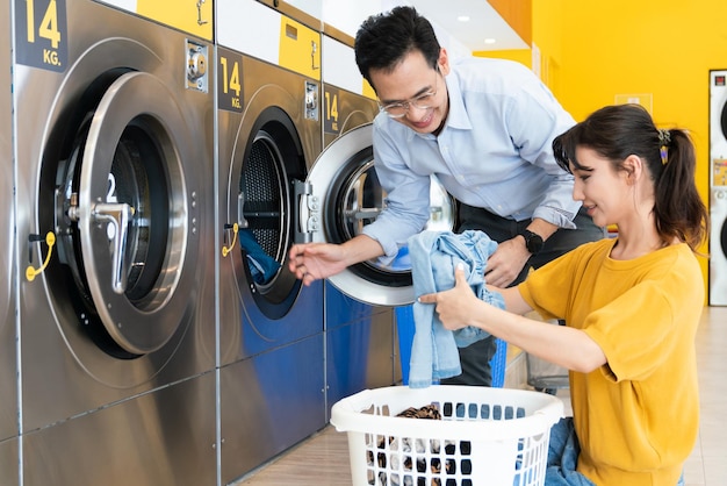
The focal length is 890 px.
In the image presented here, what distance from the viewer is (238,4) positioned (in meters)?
2.61

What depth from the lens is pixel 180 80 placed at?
7.57 feet

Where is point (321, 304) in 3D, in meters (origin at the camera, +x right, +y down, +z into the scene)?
(-0.16, 0.22, 3.27)

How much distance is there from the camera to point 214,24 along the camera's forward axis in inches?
97.0

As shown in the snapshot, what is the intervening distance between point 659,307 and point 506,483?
42 centimetres

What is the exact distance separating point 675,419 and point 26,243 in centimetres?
130

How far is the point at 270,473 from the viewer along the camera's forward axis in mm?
2781

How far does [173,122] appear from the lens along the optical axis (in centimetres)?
220

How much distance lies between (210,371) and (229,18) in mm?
1008

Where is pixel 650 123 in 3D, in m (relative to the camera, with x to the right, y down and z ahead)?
(0.57, -0.23, 1.75)

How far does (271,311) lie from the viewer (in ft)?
9.36

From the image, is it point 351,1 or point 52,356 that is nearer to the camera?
point 52,356

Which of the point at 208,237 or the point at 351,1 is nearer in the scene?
the point at 208,237

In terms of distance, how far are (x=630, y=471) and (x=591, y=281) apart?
15.2 inches

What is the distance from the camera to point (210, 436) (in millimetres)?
2504

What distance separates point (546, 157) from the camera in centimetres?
229

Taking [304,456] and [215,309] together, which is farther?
[304,456]

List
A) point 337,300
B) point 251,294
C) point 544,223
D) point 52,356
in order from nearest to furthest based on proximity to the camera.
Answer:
point 52,356
point 544,223
point 251,294
point 337,300

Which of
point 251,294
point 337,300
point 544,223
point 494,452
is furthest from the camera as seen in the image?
point 337,300

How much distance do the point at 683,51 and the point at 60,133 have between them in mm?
6866

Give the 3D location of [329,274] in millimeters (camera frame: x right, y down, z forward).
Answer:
(-91, 85, 2365)

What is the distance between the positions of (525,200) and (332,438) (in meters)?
1.27

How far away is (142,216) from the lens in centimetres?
224
